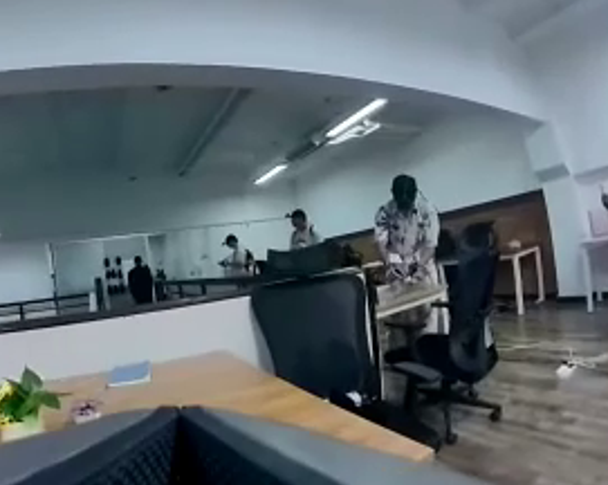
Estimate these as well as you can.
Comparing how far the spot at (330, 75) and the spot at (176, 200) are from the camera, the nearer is the spot at (330, 75).
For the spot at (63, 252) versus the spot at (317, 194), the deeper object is the spot at (317, 194).
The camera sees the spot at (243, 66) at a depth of 1.67 metres.
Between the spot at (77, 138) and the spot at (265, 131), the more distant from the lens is the spot at (265, 131).
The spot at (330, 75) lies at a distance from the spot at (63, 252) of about 4.44 metres.
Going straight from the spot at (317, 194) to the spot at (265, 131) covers 1.55 metres.
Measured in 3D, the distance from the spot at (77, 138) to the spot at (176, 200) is 1.88 metres.
